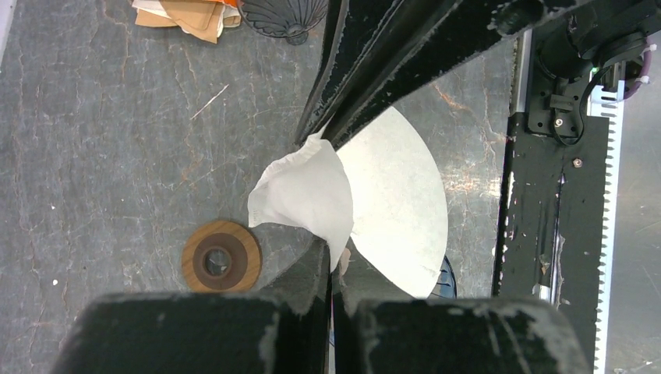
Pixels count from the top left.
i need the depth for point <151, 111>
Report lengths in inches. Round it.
18 in
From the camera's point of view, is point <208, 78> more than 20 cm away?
Yep
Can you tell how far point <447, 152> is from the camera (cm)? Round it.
43 cm
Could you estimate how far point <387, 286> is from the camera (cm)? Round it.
8 cm
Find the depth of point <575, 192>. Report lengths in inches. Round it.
16 in
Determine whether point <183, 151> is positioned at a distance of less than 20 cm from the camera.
Nope
